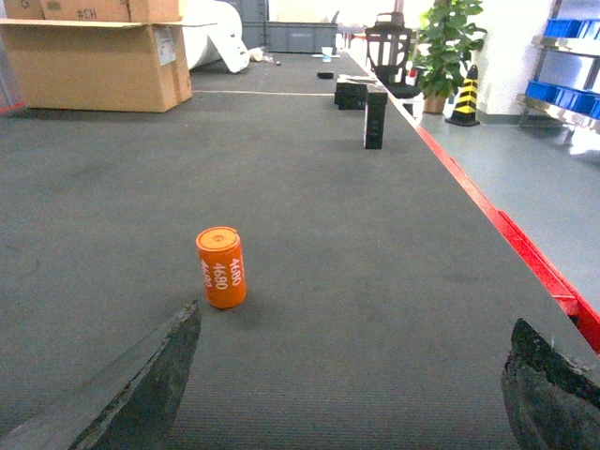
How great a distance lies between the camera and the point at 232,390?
33.7cm

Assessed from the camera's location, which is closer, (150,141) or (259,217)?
(259,217)

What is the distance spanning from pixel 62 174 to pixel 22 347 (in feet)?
1.601

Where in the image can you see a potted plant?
[446, 41]

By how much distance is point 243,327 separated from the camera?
396 millimetres

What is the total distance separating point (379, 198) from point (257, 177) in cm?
24.4

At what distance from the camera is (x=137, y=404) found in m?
0.071

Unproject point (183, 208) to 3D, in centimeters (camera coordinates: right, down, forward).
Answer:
(-20.6, -4.2, 62.8)

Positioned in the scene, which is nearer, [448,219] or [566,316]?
[566,316]

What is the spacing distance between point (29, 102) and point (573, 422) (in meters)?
1.518

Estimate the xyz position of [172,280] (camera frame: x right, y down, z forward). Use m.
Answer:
(-0.165, 0.058, 0.460)

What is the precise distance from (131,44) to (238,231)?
846 mm

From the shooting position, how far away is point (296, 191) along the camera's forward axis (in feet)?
2.278

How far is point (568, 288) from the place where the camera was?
0.467m

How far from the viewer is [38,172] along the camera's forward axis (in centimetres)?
75.8

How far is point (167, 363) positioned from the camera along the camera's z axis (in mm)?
83

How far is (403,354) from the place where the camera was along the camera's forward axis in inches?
14.65

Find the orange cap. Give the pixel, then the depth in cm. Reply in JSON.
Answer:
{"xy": [221, 266], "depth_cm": 38.6}

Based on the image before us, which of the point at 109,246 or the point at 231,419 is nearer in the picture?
the point at 231,419

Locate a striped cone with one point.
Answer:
(464,98)
